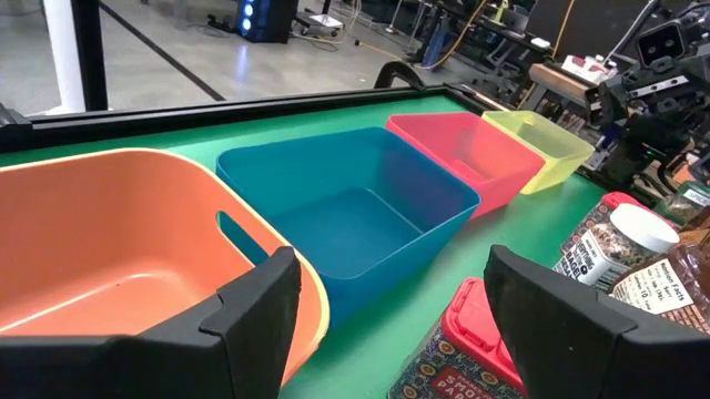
How far is the blue bin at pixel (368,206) in front of your fingers, counting only the gripper's forward direction? Roughly is fine. 10 in.
quick one: wrist camera frame, up or down for the fingers to point at the spice container at pixel (459,366) Down.
so is the spice container at pixel (459,366) left of the tool tip or what No.
